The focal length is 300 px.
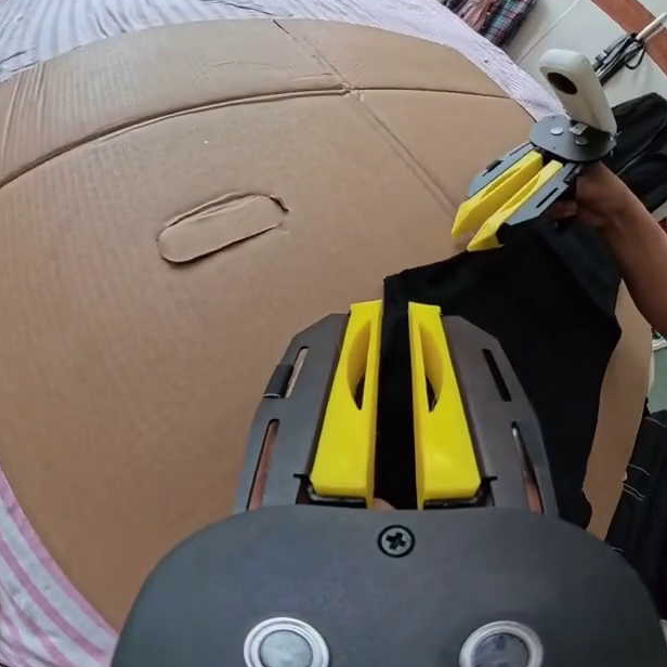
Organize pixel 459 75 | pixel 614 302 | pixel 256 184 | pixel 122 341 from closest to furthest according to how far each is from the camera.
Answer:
pixel 122 341 < pixel 256 184 < pixel 614 302 < pixel 459 75

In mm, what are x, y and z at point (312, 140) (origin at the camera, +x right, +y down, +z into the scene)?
(-43, -304, 426)

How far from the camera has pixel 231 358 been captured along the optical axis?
29.8 cm

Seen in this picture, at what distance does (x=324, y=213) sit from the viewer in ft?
1.267

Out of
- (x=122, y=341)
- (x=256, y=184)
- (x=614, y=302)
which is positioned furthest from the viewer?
(x=614, y=302)

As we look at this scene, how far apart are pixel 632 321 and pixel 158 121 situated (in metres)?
1.259

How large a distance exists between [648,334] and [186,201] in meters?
1.311

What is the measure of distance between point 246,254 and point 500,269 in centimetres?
38.7

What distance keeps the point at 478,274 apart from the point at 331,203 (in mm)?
241

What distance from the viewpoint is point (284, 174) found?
387 millimetres

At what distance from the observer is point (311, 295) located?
344 millimetres

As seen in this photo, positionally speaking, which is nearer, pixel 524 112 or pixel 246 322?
pixel 246 322

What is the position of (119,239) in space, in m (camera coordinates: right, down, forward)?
(-0.247, -0.098, 0.294)

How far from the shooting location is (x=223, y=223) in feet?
1.108

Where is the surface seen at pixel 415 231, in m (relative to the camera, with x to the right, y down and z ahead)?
(0.120, -0.153, 0.427)

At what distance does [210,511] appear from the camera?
24.6 centimetres

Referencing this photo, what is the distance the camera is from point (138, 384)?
26.4cm

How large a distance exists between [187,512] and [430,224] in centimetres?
48.5

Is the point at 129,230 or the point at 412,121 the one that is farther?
the point at 412,121

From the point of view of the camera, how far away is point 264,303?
0.325 meters

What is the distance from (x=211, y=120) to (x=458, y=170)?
470 mm

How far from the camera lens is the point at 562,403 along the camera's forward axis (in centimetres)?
40.5

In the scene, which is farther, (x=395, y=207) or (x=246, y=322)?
(x=395, y=207)
